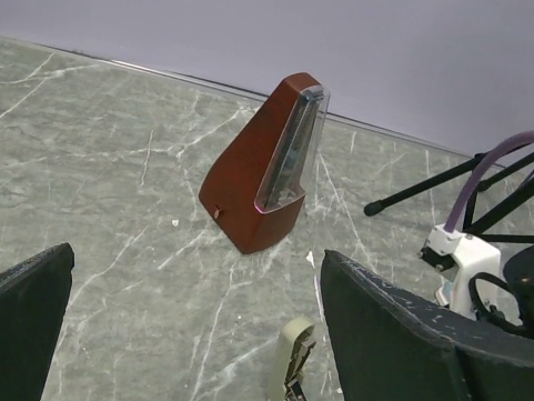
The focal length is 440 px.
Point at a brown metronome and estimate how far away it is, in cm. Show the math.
Location: (252, 192)
Edge pixels: (224, 230), (327, 106)
Size in the image = sqrt((327 - 224)**2 + (230 - 106)**2) = 161 px
Physical size ~ 18.8 cm
Depth = focal length * physical size / size in the image = 440 * 18.8 / 161 = 51.4 cm
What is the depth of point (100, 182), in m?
0.53
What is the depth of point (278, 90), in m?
0.42
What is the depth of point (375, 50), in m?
0.69
